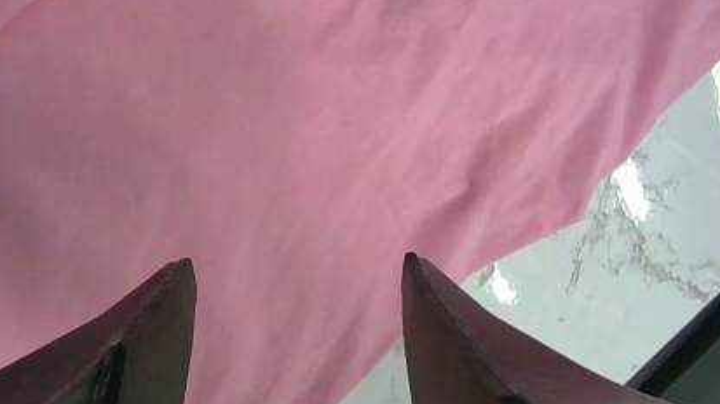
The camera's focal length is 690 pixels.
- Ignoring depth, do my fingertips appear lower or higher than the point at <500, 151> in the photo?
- Lower.
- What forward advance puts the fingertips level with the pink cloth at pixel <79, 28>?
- ~68mm.
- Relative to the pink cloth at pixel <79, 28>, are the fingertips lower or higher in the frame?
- Lower.
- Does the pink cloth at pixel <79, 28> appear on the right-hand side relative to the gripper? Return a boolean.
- False
